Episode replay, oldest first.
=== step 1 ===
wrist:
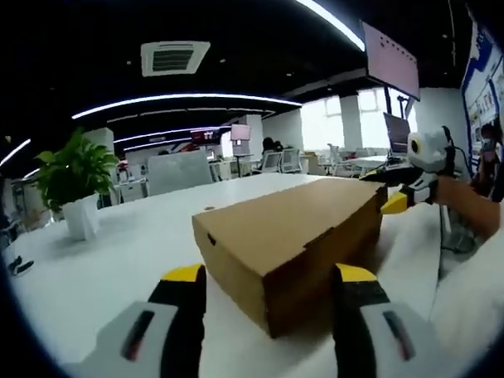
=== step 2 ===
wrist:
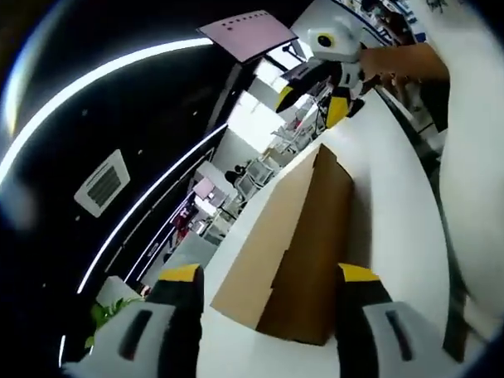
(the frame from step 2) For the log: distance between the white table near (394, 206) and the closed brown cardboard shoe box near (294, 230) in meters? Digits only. 0.143
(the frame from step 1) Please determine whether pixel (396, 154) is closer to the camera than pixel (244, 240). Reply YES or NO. NO
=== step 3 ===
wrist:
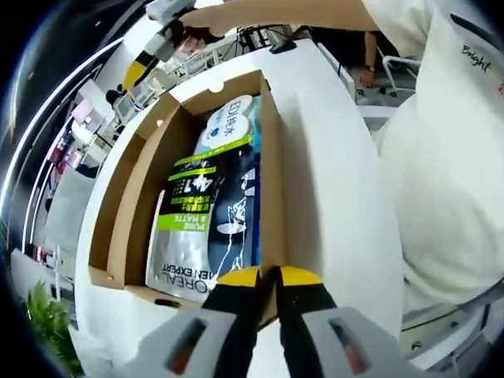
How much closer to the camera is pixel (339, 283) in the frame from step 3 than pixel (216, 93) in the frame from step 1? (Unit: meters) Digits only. 3.678
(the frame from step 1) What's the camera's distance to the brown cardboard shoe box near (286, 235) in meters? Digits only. 0.144
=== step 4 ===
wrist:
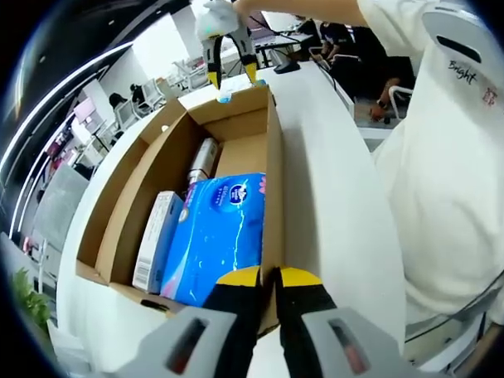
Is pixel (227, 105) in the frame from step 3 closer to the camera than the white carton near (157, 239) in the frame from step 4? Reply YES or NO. NO
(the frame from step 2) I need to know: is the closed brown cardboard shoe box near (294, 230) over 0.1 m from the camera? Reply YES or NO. YES
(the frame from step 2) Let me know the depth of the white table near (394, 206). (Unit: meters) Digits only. 0.172
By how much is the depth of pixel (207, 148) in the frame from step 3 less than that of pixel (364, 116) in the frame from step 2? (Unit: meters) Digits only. 0.227
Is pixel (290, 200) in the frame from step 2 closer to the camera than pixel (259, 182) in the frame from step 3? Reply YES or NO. NO
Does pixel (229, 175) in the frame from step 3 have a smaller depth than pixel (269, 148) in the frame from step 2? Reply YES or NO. YES
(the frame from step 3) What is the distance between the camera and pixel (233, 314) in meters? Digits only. 0.059
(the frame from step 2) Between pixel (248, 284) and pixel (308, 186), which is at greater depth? pixel (308, 186)
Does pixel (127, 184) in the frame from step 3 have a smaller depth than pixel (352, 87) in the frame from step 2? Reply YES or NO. NO
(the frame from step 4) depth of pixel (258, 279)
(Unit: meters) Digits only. 0.088
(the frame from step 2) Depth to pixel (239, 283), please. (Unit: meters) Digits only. 0.197
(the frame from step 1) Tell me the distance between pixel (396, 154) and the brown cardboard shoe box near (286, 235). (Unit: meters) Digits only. 0.911
